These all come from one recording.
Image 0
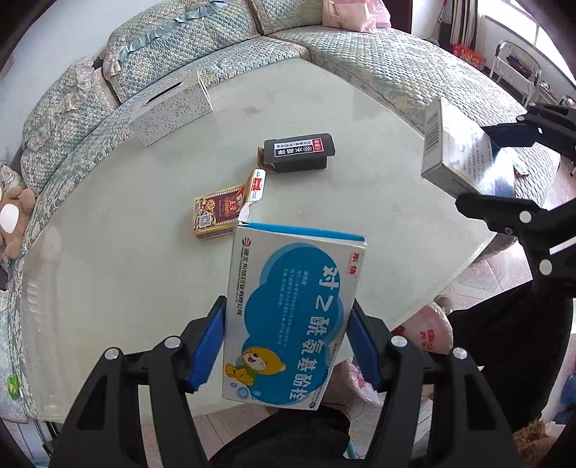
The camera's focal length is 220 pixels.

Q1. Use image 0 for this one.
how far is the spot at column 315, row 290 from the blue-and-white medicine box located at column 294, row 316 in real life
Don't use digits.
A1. Seventeen millimetres.

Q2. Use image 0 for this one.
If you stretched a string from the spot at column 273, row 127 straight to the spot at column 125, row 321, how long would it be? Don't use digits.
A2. Four hundred twelve millimetres.

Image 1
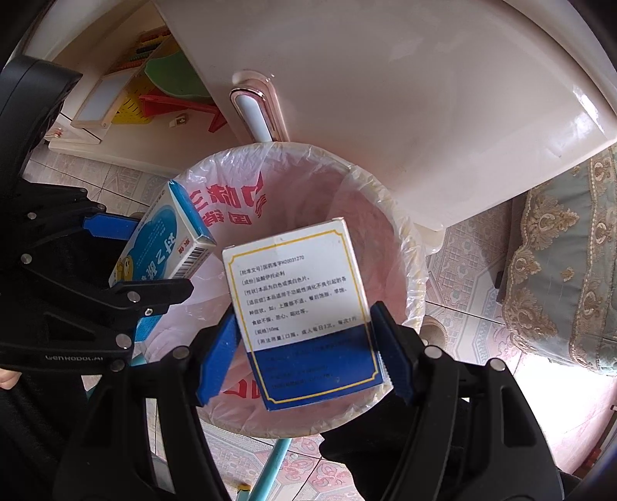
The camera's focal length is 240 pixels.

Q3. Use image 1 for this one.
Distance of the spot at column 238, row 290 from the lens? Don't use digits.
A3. One hundred five millimetres.

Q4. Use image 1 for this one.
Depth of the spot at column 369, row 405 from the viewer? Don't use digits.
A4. One hundred fifty millimetres.

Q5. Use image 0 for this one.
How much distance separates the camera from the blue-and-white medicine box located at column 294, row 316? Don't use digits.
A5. One hundred one millimetres.

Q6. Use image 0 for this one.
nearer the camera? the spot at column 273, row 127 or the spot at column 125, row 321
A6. The spot at column 125, row 321.

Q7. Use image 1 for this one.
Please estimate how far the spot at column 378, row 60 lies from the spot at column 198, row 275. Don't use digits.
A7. Two hundred fifty-four millimetres.

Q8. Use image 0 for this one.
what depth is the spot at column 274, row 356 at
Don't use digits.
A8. One hundred four millimetres.

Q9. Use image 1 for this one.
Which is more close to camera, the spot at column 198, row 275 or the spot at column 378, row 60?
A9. The spot at column 378, row 60.

